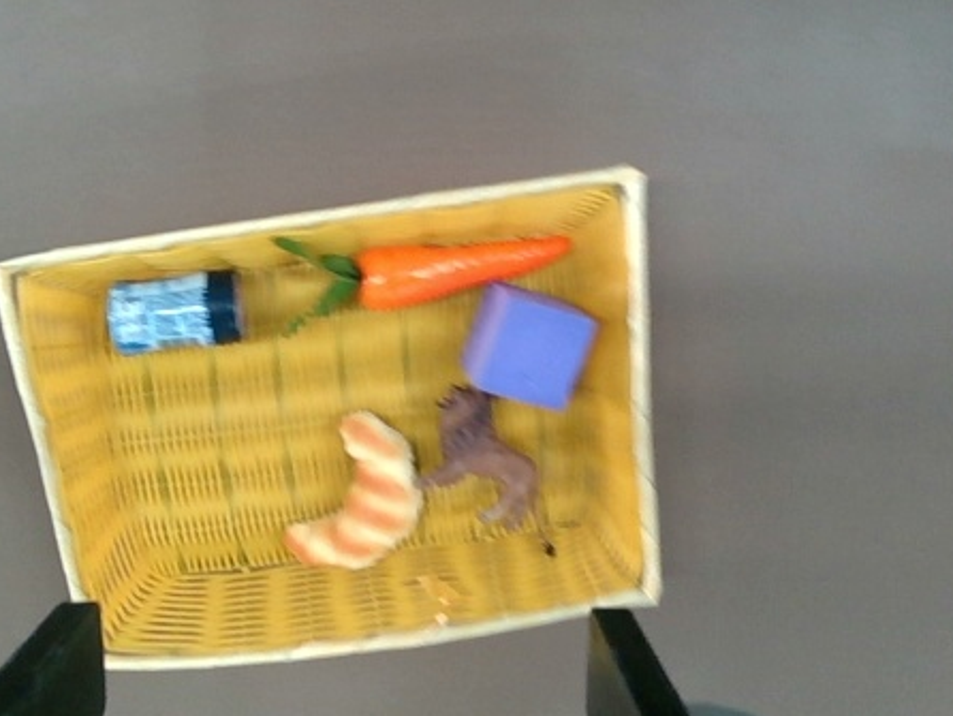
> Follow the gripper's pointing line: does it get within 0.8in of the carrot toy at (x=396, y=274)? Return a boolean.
False
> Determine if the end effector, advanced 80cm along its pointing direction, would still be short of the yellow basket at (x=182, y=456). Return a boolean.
False
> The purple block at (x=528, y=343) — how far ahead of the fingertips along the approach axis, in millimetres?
351
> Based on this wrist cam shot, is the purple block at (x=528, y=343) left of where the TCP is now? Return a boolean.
False
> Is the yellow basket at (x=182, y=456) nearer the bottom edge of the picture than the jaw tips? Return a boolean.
False
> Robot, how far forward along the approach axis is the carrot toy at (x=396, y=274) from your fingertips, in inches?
14.6
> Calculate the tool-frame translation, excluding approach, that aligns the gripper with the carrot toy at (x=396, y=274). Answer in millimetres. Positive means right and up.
6, 50
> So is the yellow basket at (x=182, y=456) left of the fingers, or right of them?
left
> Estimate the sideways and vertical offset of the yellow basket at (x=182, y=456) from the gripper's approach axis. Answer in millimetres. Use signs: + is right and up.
-144, -79
